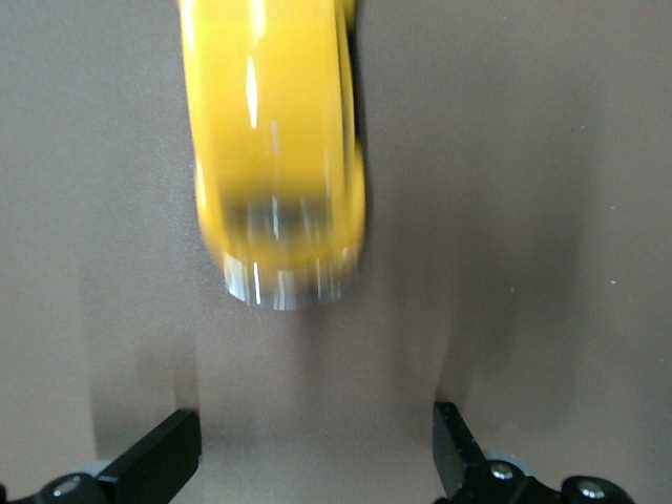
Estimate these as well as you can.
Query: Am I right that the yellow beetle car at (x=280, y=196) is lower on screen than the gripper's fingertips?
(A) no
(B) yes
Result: A
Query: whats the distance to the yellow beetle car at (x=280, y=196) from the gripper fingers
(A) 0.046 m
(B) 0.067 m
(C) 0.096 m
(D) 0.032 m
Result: C
